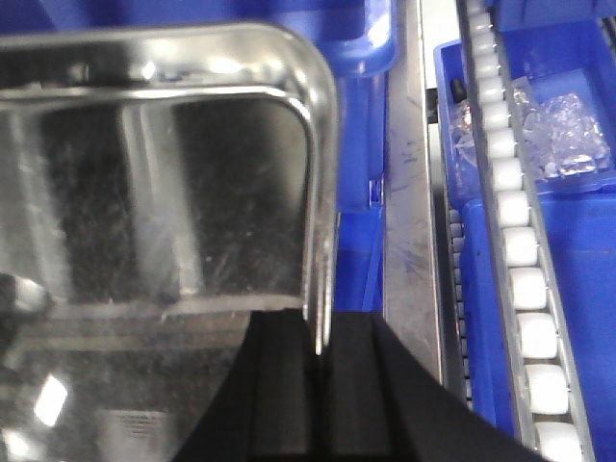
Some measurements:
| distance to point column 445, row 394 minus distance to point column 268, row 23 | -4.0 inches |
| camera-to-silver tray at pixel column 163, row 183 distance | 8.3 inches |
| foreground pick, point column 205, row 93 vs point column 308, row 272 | point column 308, row 272 |
